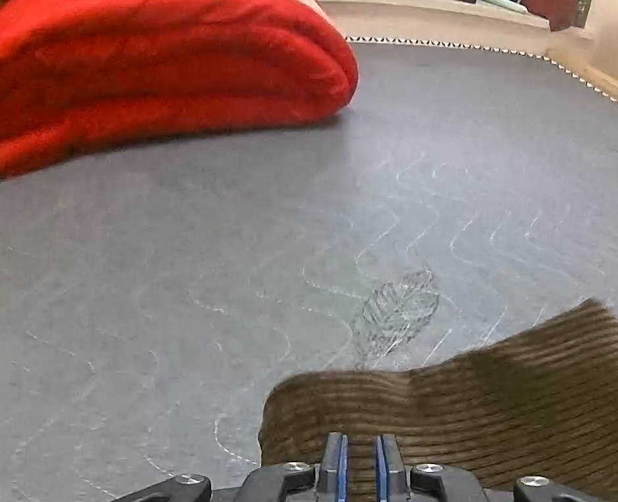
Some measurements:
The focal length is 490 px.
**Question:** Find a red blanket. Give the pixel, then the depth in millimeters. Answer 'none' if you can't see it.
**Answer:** (156, 61), 533 mm

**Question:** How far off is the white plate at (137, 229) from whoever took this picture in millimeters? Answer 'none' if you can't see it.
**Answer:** none

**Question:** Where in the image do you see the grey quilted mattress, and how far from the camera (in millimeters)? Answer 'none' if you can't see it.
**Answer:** (312, 204), 496 mm

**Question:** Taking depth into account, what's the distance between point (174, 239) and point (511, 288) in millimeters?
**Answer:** approx. 303 mm

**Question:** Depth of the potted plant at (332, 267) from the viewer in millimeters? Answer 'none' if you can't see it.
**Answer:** none

